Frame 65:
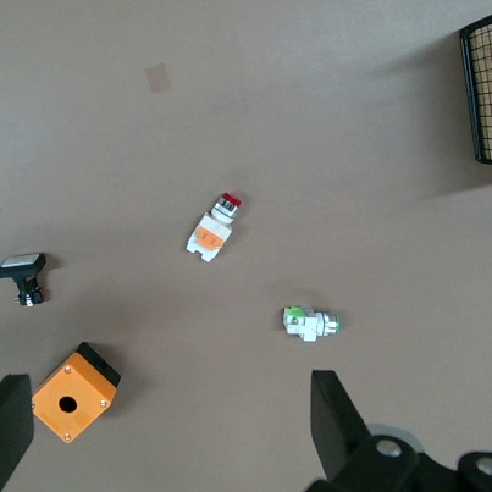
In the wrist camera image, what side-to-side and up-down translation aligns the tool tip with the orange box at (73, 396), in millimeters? 144 to the left, 199 down
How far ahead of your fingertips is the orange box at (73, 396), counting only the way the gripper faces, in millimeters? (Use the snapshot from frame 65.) 377
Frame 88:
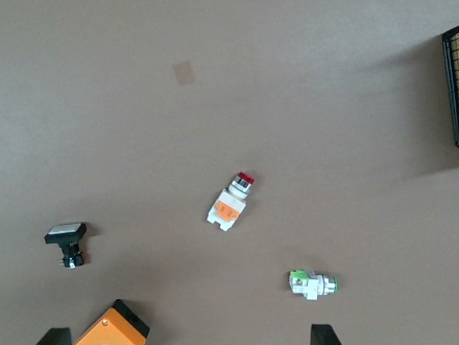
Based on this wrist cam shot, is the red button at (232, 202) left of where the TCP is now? No.
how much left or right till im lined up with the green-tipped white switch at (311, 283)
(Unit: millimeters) 139 to the right
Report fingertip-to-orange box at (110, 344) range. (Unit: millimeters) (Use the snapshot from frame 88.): 446
